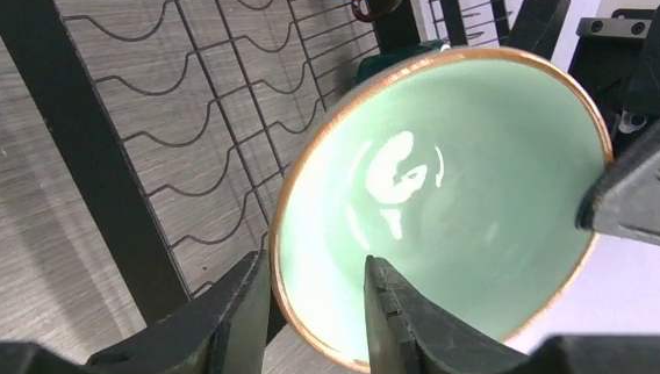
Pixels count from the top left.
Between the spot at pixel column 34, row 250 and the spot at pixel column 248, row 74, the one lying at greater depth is the spot at pixel column 248, row 74.
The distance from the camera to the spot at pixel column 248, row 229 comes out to 380 mm.
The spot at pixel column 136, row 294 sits 282 mm from the camera.
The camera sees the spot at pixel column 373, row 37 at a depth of 571 mm.
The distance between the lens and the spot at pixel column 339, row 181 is 159 mm.
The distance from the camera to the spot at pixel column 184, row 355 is 69 mm.
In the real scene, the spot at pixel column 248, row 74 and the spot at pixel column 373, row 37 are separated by 227 mm, point to point.
